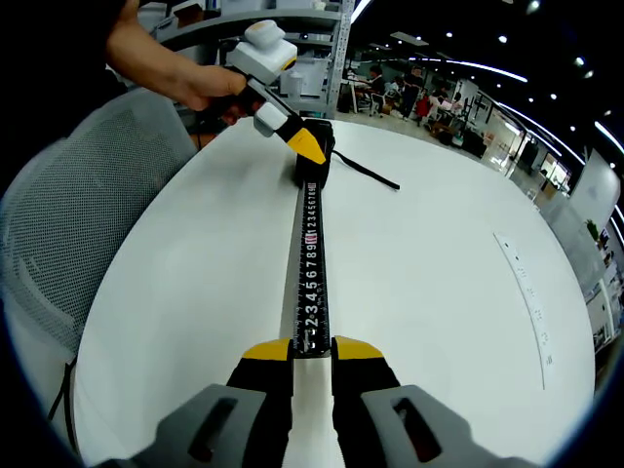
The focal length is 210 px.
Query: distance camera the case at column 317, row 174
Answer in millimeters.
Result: 261 mm
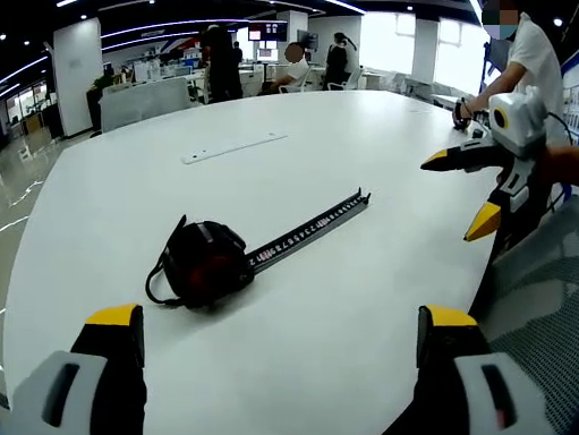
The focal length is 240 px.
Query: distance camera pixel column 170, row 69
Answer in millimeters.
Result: 3720 mm
